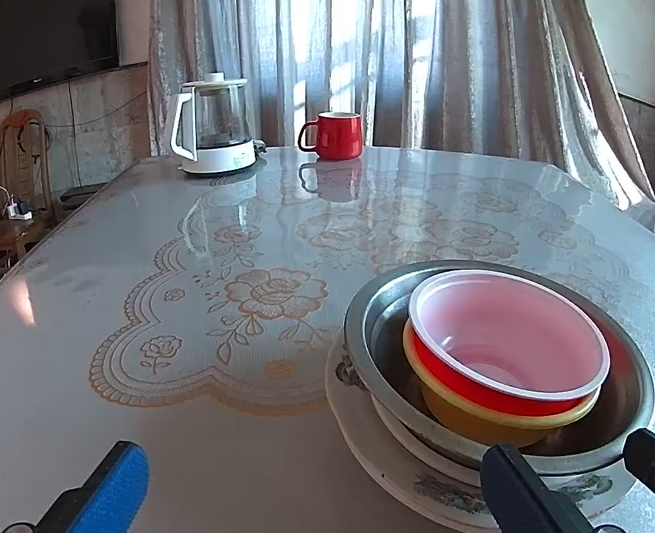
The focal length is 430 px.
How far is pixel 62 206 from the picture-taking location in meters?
1.864

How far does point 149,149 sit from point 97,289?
1.811 m

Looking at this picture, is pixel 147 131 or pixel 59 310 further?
pixel 147 131

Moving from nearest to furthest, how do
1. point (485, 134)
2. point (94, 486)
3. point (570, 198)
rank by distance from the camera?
point (94, 486) < point (570, 198) < point (485, 134)

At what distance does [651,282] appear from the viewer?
421mm

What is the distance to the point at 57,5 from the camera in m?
1.527

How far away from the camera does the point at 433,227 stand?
51.6 cm

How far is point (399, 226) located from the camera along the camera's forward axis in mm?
516

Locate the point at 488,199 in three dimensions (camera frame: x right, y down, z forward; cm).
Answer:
(25.1, -10.9, 62.8)

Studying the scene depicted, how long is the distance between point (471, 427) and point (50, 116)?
7.917 feet

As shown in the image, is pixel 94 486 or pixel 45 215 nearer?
pixel 94 486

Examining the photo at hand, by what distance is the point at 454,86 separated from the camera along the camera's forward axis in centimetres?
175.5

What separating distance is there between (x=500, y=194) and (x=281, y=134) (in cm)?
141.5

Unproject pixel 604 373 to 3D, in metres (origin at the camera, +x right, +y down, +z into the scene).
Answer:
(0.137, 0.048, 0.173)

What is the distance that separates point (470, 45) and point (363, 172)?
1.348 metres

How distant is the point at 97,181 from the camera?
2.006 m

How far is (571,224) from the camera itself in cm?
56.3

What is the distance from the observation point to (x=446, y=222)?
53.6cm

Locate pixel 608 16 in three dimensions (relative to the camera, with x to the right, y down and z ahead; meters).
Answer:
(1.569, -1.473, 1.692)

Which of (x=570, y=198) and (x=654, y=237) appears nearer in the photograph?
(x=654, y=237)

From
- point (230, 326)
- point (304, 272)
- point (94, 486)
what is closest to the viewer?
point (94, 486)

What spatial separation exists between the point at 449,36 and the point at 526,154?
63.1 cm

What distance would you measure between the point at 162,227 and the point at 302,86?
151.1cm
